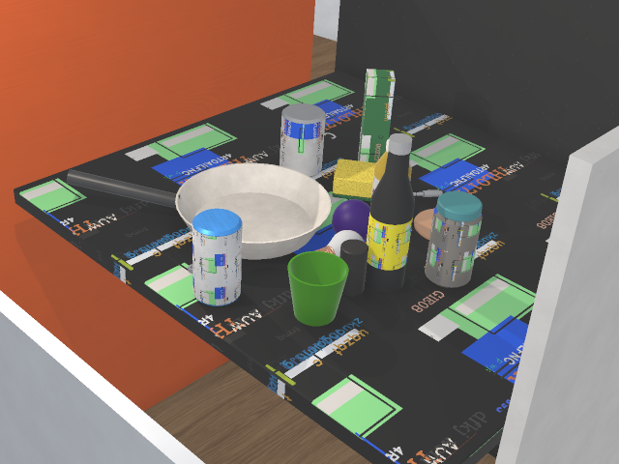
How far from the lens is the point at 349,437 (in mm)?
1062

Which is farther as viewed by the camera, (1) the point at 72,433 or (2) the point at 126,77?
(2) the point at 126,77

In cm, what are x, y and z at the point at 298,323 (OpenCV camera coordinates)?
(-1.5, 12.3, 121.5)

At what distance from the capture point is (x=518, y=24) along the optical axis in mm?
1609

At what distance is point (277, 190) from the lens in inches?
58.56

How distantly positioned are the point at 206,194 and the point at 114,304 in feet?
1.781

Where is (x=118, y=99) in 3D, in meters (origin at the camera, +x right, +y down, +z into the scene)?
(-0.354, -0.247, 1.672)

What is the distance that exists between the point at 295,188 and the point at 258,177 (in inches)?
2.62

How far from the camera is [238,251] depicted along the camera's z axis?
1.204 m

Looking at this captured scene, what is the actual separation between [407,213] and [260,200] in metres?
0.331

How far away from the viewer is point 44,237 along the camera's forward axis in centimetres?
168.0

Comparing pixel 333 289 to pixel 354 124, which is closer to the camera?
pixel 333 289

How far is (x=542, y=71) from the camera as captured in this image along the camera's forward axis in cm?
161.0

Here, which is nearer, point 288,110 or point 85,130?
point 288,110

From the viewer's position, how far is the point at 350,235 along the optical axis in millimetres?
1311

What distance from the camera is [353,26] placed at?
188.5 centimetres

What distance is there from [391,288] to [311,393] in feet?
0.798
